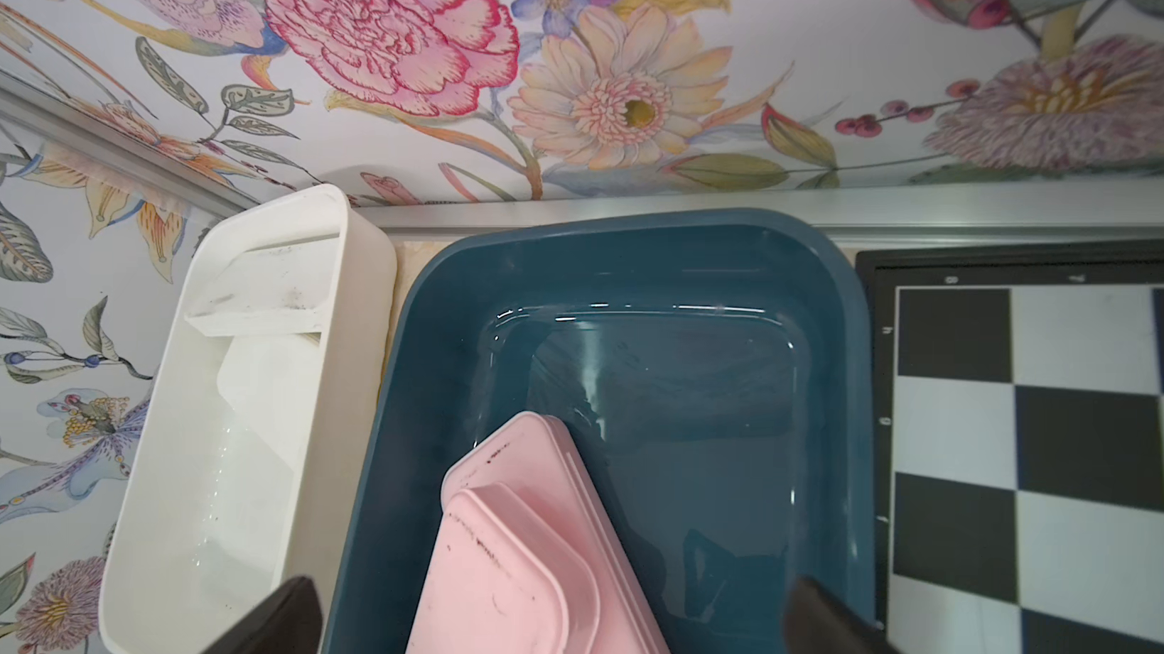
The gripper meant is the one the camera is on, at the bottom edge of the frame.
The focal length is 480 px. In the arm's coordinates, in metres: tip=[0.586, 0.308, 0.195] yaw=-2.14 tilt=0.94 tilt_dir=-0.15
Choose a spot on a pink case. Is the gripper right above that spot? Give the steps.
Pink case: pixel (504, 625)
Spot straight below the gripper: (723, 567)
Error right in the picture ≈ -0.077 m
Error up in the picture ≈ -0.020 m
Picture right, in the arm's axes = (cos(yaw), sin(yaw)) = (cos(-2.14), sin(-2.14)) = (-0.539, -0.842)
Picture up, in the arm's axes = (-sin(yaw), cos(yaw)) = (0.842, -0.539)
Move = error right · picture right + error up · picture up = -0.077 · (-0.539, -0.842) + (-0.020) · (0.842, -0.539) = (0.025, 0.076) m
Goal = tip + move = (0.586, 0.308) + (0.025, 0.076) = (0.611, 0.384) m
Length of the move = √(0.025² + 0.076²) = 0.080 m
Lined up (within 0.02 m)? 0.080 ≥ 0.02, so no
